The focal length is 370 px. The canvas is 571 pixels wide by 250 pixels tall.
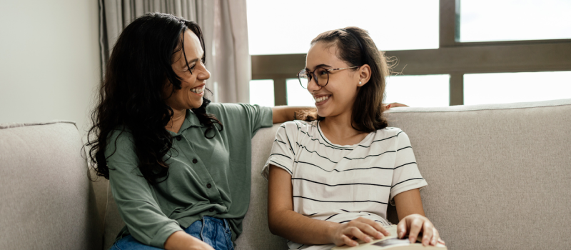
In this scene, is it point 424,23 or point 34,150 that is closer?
point 34,150

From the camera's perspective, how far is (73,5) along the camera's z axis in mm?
2135

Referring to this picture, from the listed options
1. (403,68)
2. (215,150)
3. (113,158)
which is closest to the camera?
(113,158)

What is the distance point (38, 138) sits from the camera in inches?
42.3

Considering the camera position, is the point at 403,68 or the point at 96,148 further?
the point at 403,68

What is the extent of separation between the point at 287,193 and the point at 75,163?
0.70m

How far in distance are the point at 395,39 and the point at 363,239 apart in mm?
2082

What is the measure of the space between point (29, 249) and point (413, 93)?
96.5 inches

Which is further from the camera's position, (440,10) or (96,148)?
(440,10)

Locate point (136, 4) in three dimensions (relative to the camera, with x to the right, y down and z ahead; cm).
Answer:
(-95, -77, 235)

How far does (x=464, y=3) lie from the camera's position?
8.29ft

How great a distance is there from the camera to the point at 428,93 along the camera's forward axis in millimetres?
2686

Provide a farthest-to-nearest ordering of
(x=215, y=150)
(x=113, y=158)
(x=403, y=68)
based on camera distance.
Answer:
(x=403, y=68) → (x=215, y=150) → (x=113, y=158)

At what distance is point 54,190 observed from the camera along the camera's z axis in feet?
3.43

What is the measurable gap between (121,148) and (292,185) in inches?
20.4

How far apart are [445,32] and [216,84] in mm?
1580

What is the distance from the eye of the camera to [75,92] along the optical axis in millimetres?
2145

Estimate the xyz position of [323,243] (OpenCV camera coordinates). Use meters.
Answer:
(0.10, 0.32, 1.00)

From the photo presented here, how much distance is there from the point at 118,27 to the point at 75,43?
0.31 metres

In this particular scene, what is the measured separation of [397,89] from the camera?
2.71 metres

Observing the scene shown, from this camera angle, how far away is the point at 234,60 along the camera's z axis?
2.43 meters

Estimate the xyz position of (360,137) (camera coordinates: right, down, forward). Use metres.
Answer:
(0.26, 0.04, 1.24)

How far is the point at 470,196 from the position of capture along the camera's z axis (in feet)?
4.04
